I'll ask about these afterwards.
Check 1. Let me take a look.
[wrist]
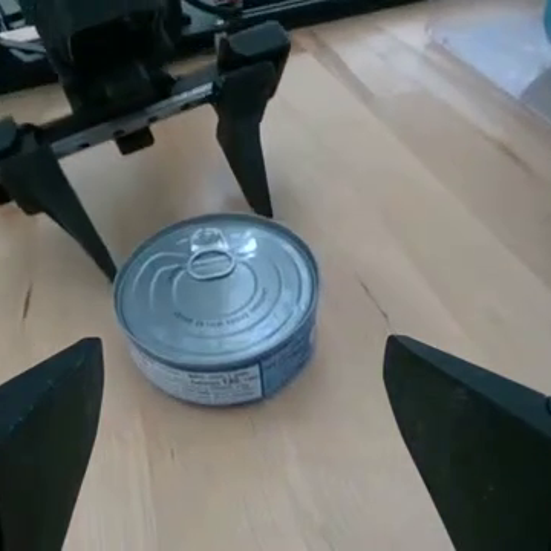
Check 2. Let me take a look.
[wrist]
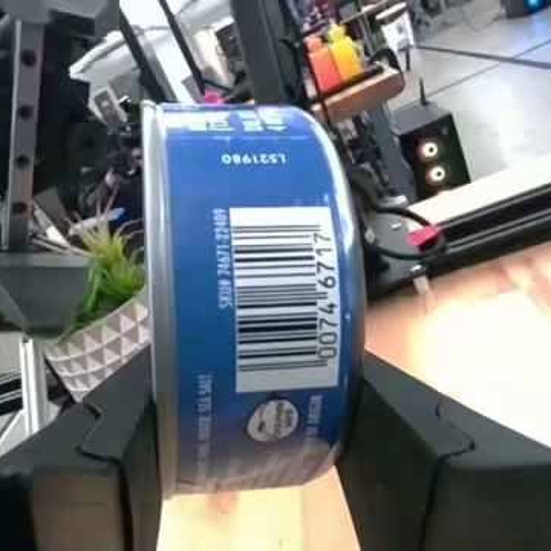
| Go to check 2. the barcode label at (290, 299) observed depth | 8 centimetres |
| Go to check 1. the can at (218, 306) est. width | 8 centimetres |
